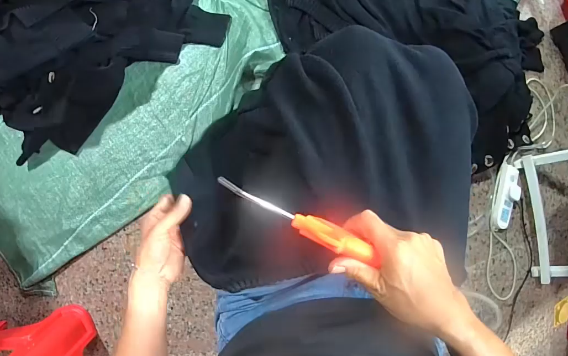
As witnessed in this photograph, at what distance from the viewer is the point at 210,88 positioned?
29.62 inches

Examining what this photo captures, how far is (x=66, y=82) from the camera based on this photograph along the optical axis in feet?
1.936

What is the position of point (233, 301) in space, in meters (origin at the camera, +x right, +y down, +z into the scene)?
(-0.062, 0.156, 0.407)

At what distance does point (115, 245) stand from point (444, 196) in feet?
2.320

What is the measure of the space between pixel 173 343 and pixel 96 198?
1.344 ft

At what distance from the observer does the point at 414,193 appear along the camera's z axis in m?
0.392

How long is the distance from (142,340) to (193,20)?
69.4 centimetres

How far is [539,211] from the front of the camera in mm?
725

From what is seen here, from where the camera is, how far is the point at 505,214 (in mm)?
754

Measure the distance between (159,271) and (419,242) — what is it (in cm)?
31.3

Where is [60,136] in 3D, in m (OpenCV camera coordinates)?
(-0.527, -0.118, 0.685)

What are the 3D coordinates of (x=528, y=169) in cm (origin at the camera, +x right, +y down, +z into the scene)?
(65.6, -5.4, 73.3)

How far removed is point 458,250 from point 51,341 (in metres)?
0.831

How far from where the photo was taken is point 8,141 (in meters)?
0.696

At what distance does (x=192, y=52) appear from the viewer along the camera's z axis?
74.3 cm

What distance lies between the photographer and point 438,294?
0.271 metres

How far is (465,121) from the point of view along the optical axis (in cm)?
39.8
